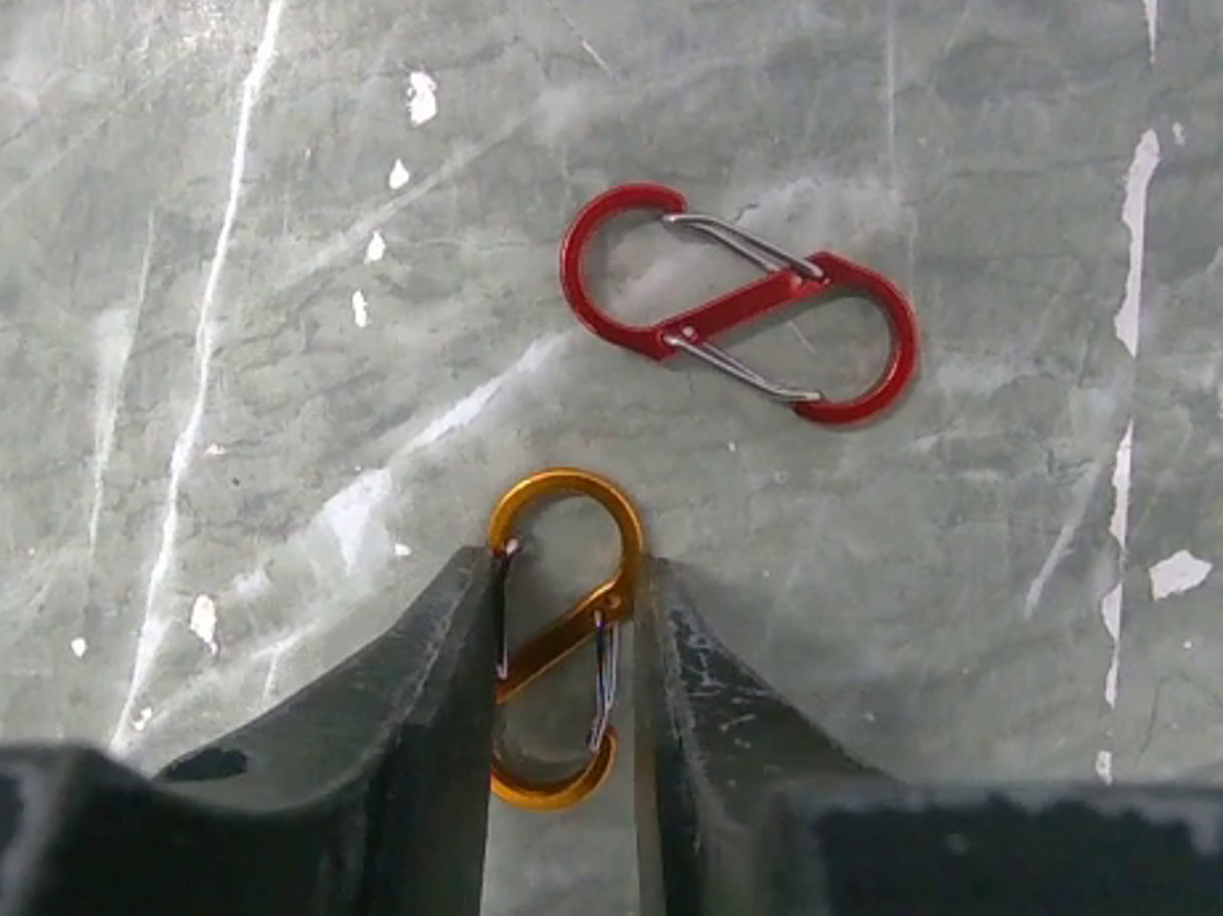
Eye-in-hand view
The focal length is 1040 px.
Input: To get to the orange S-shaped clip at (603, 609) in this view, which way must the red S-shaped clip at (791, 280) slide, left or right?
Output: Left.
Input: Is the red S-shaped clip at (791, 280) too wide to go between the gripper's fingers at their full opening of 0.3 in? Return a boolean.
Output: True
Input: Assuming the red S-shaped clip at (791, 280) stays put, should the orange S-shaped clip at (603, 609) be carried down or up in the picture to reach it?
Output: Up.
